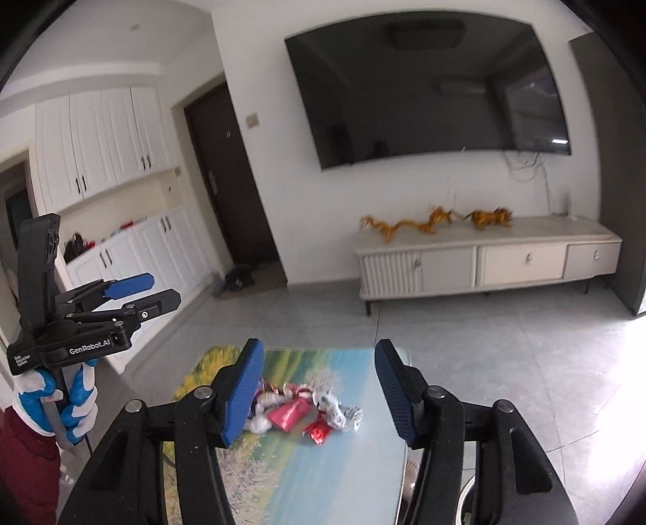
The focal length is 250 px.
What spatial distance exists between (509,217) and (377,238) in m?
0.765

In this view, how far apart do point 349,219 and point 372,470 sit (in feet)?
4.345

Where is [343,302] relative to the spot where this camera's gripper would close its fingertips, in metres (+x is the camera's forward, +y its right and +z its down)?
(1.463, 0.155, 0.100)

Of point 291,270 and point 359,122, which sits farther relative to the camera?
point 291,270

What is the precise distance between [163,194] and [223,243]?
91.8 centimetres

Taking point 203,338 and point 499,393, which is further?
point 203,338

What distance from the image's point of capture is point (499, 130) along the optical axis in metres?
0.863

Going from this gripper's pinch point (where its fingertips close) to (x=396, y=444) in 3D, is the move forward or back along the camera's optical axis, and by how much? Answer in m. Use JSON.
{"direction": "forward", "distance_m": 0.198}

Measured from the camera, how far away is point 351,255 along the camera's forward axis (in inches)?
61.54

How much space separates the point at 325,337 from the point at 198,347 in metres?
0.925

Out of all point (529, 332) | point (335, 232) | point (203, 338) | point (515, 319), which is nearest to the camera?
point (529, 332)

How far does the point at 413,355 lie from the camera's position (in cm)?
104.9

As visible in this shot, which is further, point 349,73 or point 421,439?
point 349,73

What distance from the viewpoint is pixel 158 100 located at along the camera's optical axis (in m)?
1.686

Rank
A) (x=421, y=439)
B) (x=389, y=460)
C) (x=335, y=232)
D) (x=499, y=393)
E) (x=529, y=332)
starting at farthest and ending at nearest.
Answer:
(x=335, y=232) > (x=529, y=332) > (x=499, y=393) > (x=389, y=460) > (x=421, y=439)

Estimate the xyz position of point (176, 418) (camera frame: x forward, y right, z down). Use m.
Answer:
(0.063, -0.047, 0.045)

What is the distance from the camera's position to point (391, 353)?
10.5cm

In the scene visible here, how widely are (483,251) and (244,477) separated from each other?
1.264 m

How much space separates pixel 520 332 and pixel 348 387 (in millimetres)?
1042

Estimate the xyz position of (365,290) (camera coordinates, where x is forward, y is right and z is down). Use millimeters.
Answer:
(1322, 248, 51)

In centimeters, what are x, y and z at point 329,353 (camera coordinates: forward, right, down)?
(56.7, 2.4, 16.8)

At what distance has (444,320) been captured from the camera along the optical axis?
1.188 meters

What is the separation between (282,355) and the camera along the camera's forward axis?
0.601 meters

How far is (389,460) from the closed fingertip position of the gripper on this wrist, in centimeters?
31.9

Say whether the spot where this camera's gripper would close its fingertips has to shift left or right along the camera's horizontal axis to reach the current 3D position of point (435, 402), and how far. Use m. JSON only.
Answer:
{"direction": "right", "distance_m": 0.039}

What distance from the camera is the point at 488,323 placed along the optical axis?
105.0 cm

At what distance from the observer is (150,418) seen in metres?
0.065
